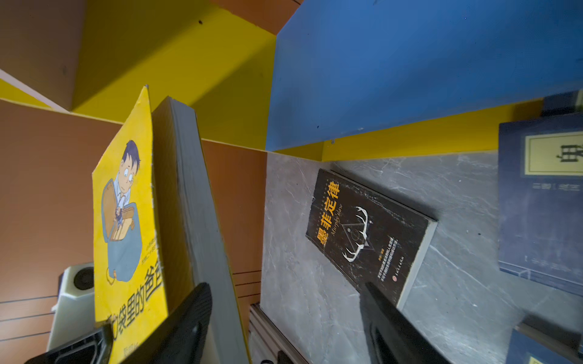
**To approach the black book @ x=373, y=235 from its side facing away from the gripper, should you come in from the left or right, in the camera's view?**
right

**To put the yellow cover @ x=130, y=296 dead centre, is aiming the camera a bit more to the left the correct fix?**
yes

